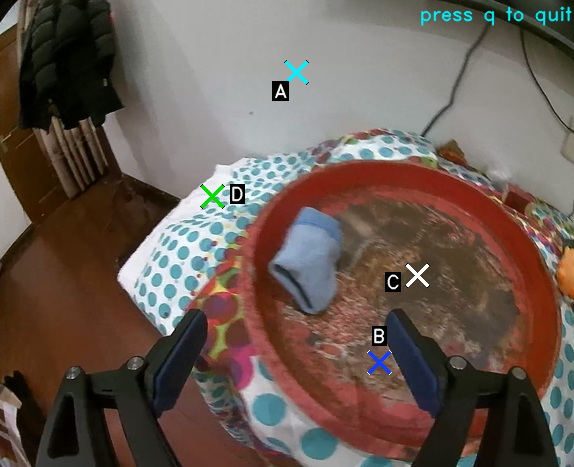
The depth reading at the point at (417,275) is 210 mm.
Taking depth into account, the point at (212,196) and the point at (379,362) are 536 mm apart.
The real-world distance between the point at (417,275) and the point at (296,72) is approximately 497 mm.
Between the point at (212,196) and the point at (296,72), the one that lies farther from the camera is the point at (212,196).
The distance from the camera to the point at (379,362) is 156 mm.
